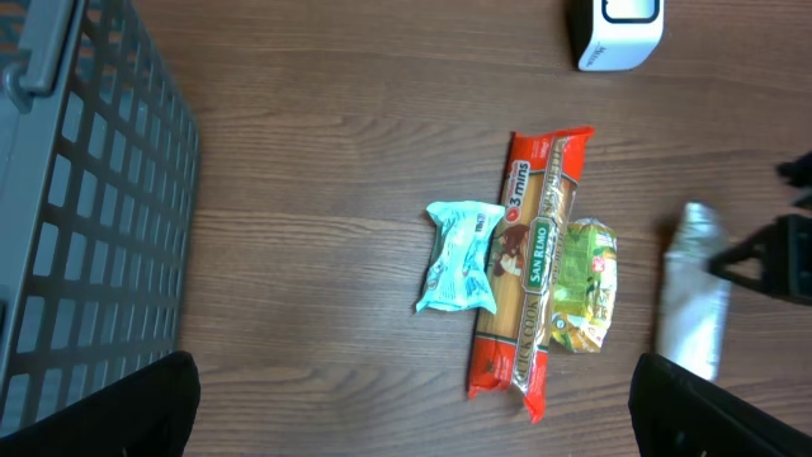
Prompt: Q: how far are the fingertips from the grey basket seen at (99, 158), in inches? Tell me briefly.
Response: Measured from the fingertips, the grey basket seen at (99, 158) is 10.3 inches away.

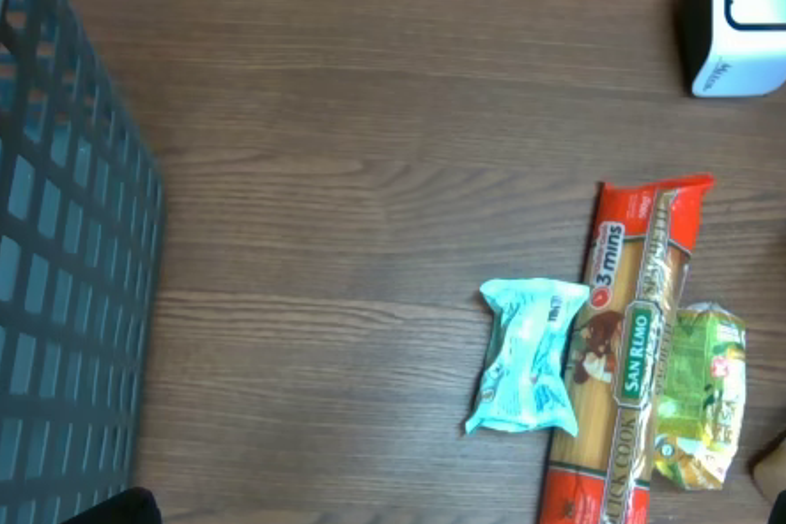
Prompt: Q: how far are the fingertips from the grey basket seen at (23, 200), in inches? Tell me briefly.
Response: Measured from the fingertips, the grey basket seen at (23, 200) is 10.4 inches away.

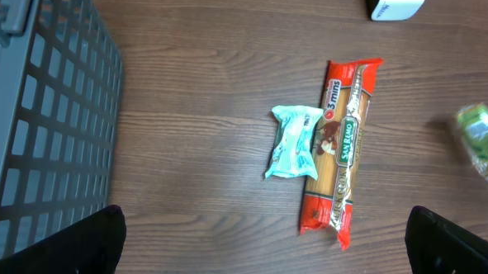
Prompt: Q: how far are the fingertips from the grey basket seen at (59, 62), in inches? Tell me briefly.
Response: Measured from the fingertips, the grey basket seen at (59, 62) is 10.6 inches away.

